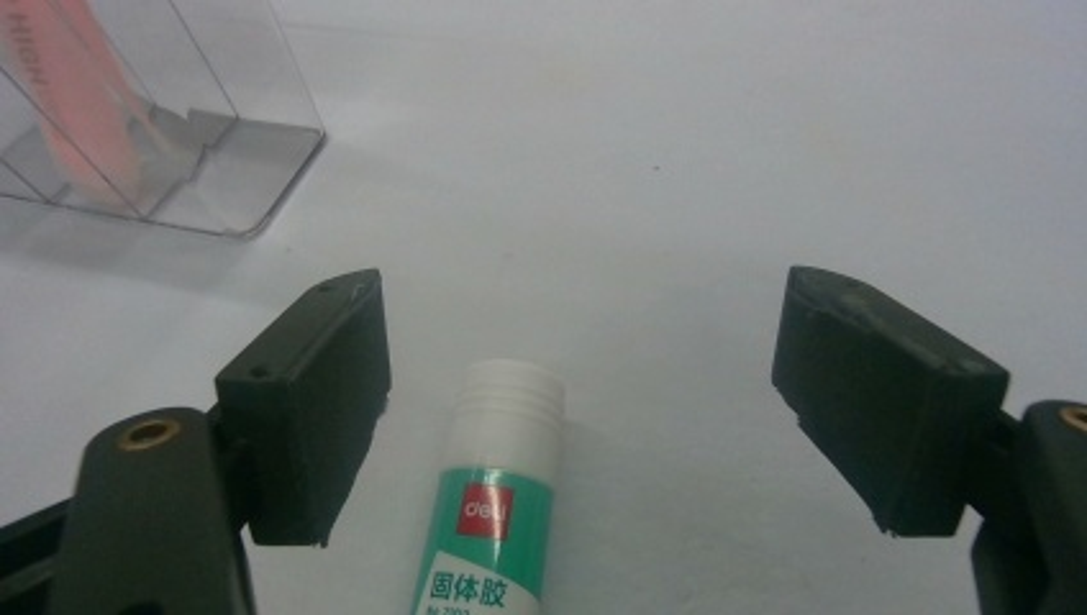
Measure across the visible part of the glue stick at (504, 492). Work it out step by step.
Real size ≈ 2.3 cm
Endpoints: (439, 484), (549, 498)
Size in pixels = √((549 − 439)² + (498 − 484)²) = 111 px
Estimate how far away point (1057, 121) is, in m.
0.20
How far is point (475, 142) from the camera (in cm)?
21.0
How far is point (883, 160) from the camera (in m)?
0.19
